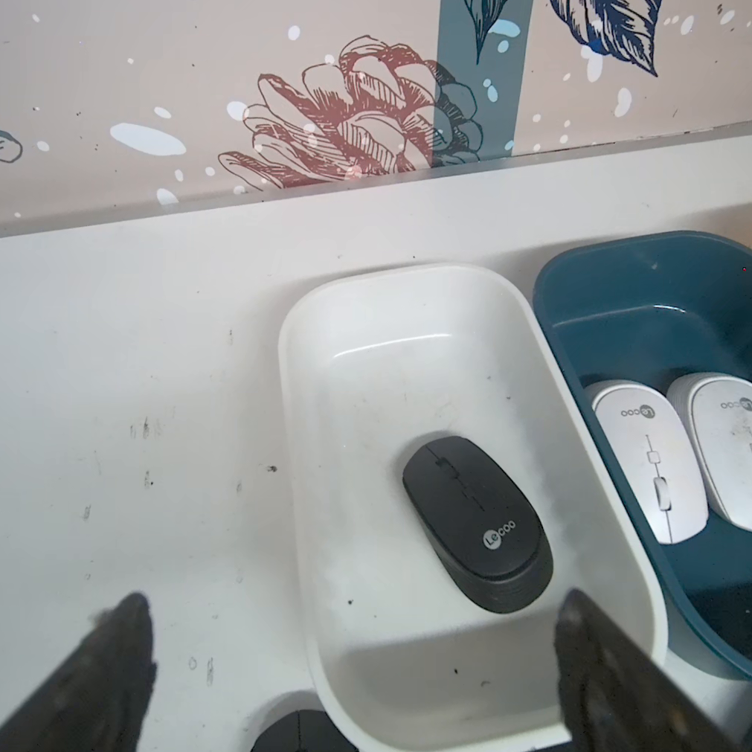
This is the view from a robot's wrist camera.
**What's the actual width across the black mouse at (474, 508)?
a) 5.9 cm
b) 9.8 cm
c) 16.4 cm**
a

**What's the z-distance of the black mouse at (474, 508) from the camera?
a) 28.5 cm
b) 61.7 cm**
a

